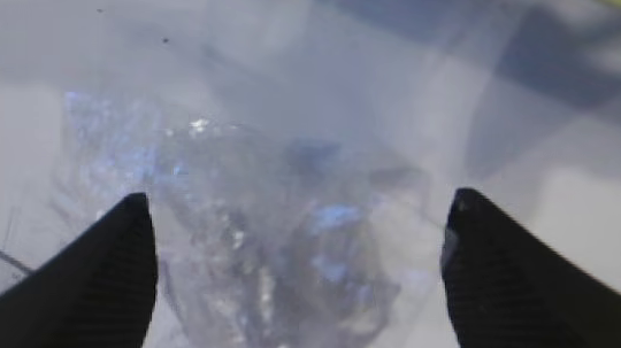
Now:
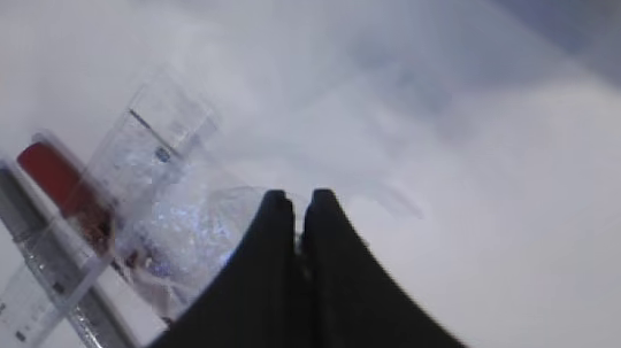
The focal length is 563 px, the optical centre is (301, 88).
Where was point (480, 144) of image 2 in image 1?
[407, 191]
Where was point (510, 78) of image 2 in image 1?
[416, 110]
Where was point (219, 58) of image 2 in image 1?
[86, 158]
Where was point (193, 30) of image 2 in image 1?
[47, 134]
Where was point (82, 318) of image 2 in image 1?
out of view
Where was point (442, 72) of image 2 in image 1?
[338, 120]
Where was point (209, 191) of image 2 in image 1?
hidden
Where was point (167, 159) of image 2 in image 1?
hidden
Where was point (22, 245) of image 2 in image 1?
out of view
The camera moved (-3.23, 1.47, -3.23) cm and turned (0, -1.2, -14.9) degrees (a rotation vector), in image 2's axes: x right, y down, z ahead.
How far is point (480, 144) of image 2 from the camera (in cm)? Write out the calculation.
Match in image 1: (407, 191)
Lens distortion: small
Without the rotation = (407, 191) rotated by (0, 1.2, 14.9) degrees = (389, 217)
Parallax in x = 389 - 480 = -91 px
Pixels from centre = 389 - 301 = 88 px
Depth = (focal length * move right - pixels from centre * move ahead) / parallax = (563 * (-3.23) - 88 * (-3.23)) / (-91) = (-1818.49 - (-284.24)) / (-91) = -1534.25 / (-91) = 16.9 cm
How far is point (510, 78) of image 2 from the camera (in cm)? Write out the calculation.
Match in image 1: (416, 110)
Lens distortion: small
Without the rotation = (416, 110) rotated by (0, 1.2, 14.9) degrees = (419, 141)
Parallax in x = 419 - 510 = -91 px
Pixels from centre = 419 - 301 = 118 px
Depth = (focal length * move right - pixels from centre * move ahead) / parallax = (563 * (-3.23) - 118 * (-3.23)) / (-91) = (-1818.49 - (-381.14)) / (-91) = -1437.35 / (-91) = 15.8 cm
